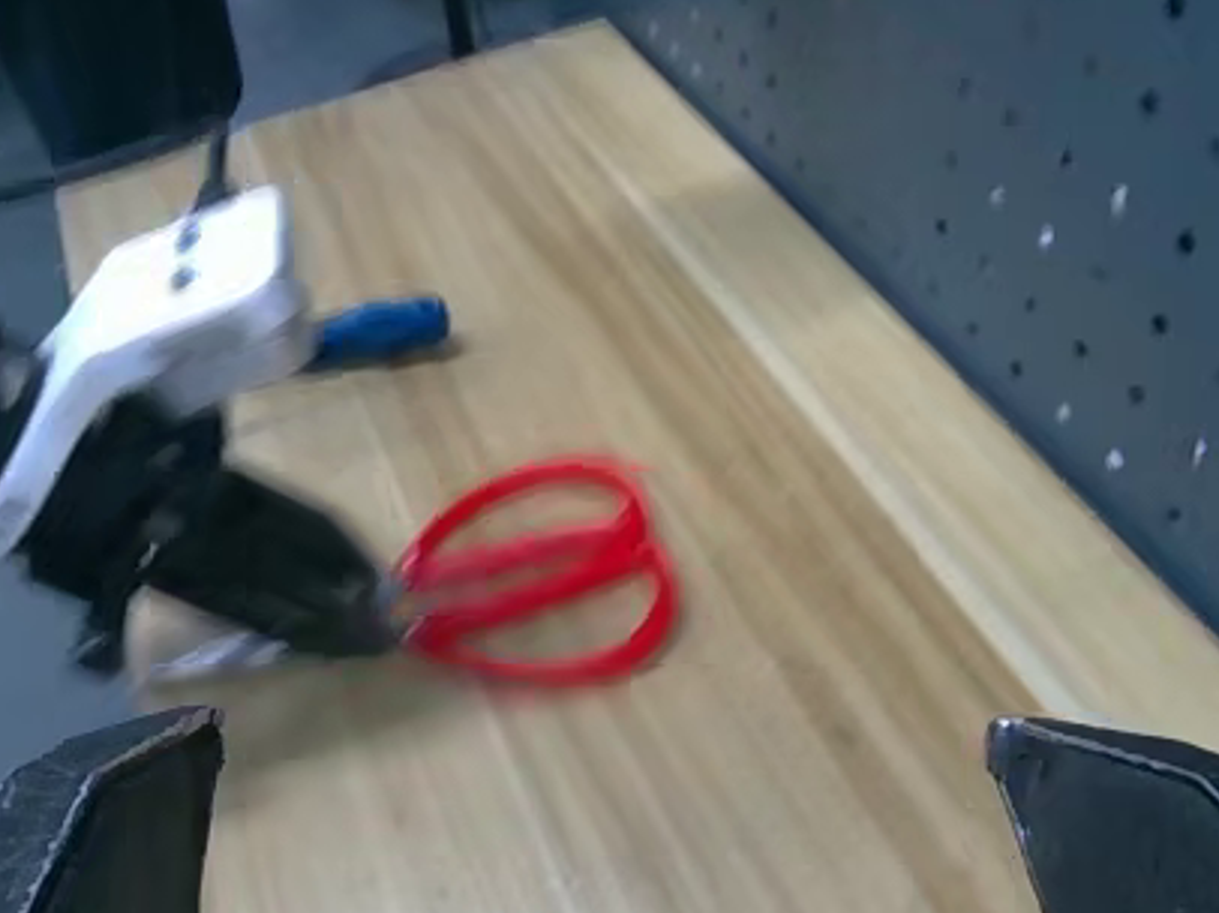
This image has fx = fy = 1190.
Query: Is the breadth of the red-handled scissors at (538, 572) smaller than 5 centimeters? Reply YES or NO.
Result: NO
